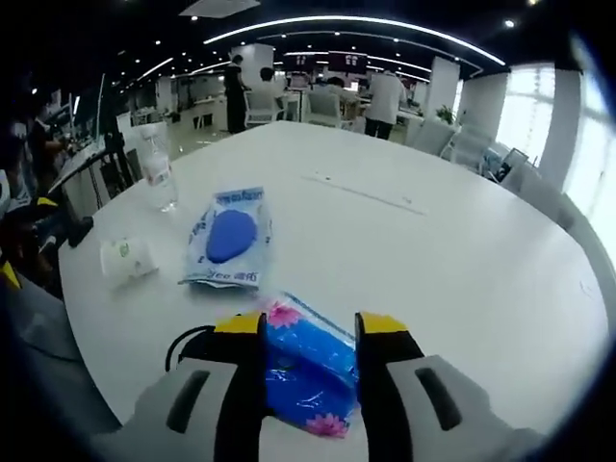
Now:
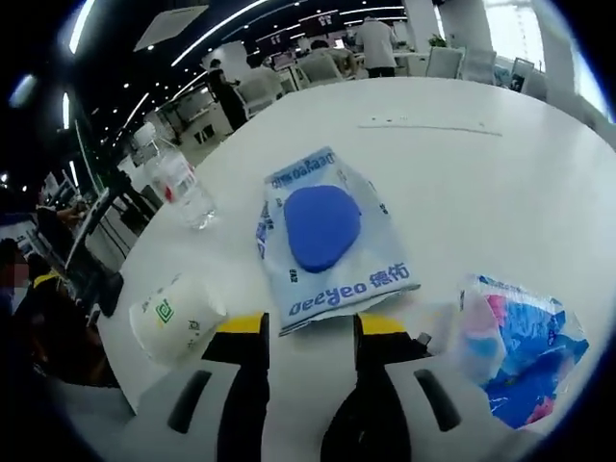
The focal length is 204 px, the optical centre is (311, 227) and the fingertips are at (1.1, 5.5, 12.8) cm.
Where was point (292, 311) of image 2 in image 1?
[189, 275]
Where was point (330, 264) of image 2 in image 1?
[222, 260]
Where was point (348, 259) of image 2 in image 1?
[232, 261]
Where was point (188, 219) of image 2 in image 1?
[155, 201]
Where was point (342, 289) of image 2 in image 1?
[218, 273]
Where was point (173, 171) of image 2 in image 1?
[158, 166]
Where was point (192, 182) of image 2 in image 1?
[167, 177]
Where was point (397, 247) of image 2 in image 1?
[262, 264]
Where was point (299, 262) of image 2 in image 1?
[207, 253]
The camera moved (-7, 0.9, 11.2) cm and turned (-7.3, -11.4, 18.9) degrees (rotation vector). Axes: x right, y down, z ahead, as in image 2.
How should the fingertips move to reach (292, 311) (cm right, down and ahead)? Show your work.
Same point in image 1: (189, 275)
Lens distortion: too large to triangulate
Depth ≈ 14.0 cm
Right of the camera ≈ -1.4 cm
Down from the camera ≈ 6.2 cm
Offset = (right, down, depth) − fingertips = (-1.4, 6.2, 14.0) − (1.1, 5.5, 12.8) = (-2.5, 0.7, 1.2) cm
Would closing now pinch that exact spot? maybe
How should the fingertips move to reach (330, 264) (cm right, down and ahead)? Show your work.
Same point in image 1: (222, 260)
Lens distortion: too large to triangulate
Depth ≈ 16.9 cm
Right of the camera = (x − centre x) × depth / focal length = (330 − 311) × 16.9 / 204 = 1.6 cm
Down from the camera = (y − centre y) × depth / focal length = (264 − 227) × 16.9 / 204 = 3.1 cm
Offset = (right, down, depth) − fingertips = (1.6, 3.1, 16.9) − (1.1, 5.5, 12.8) = (0.5, -2.4, 4.1) cm
Would closing now pinch that exact spot? no
